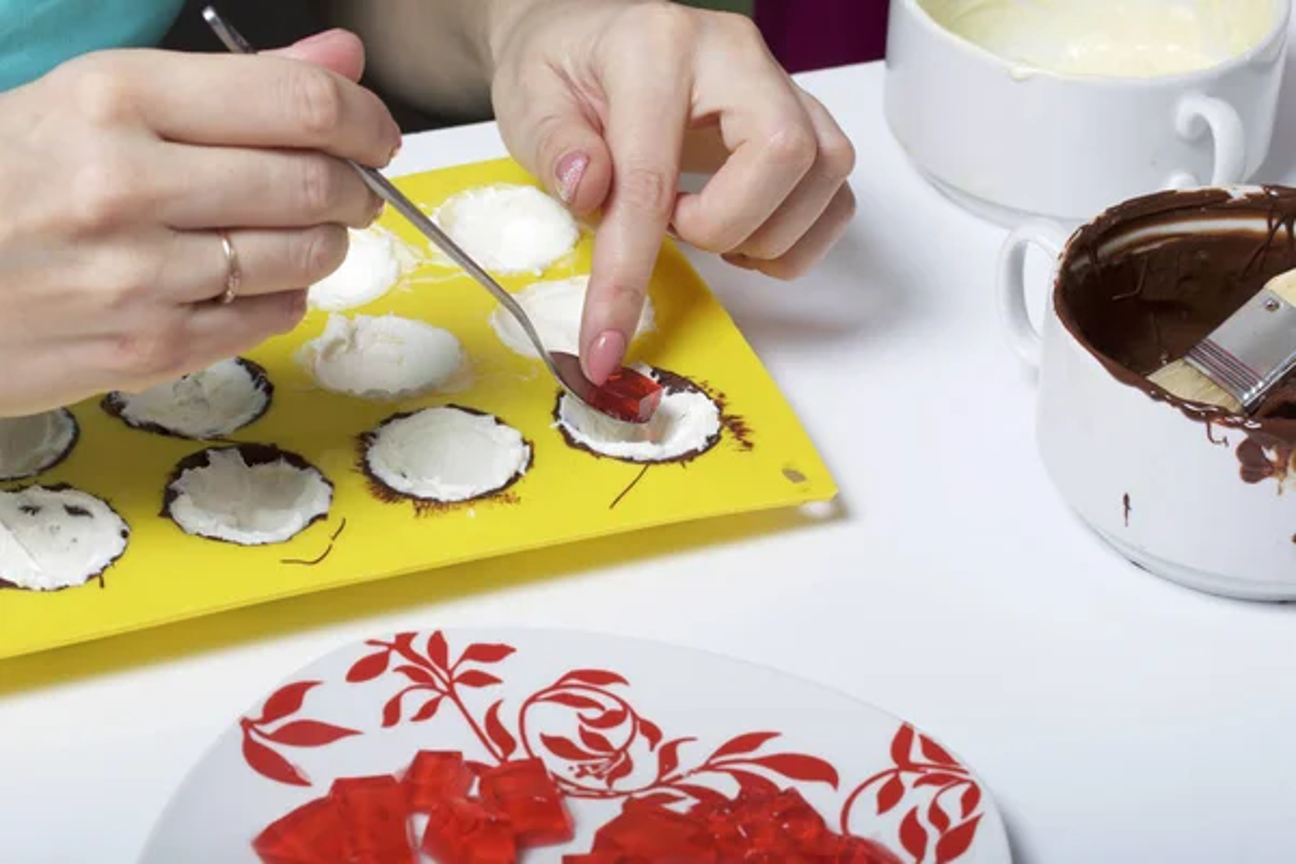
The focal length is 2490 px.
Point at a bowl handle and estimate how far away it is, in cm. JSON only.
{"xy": [1018, 286], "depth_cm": 58.6}
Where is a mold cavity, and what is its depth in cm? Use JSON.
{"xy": [653, 437], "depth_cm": 56.9}
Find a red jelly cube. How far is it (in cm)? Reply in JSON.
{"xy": [528, 802], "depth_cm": 49.2}
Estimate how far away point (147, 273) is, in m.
0.512
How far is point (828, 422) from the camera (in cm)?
58.5
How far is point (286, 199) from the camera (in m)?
0.517
